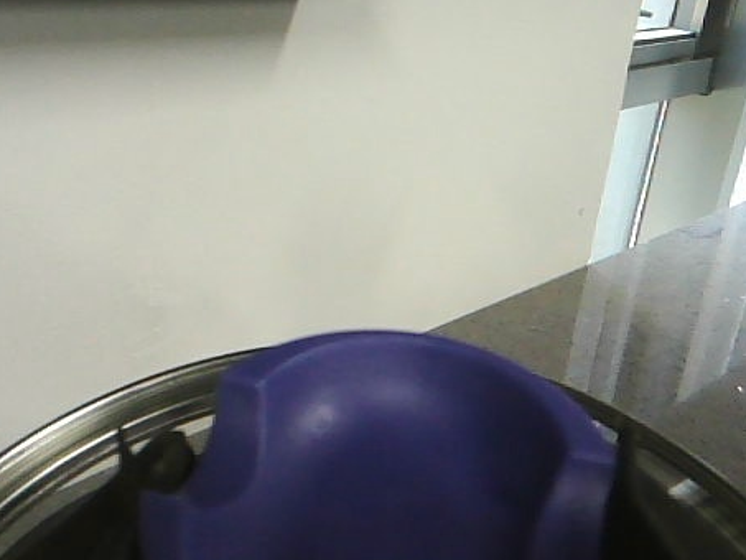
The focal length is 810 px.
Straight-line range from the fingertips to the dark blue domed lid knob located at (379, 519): 1 cm.
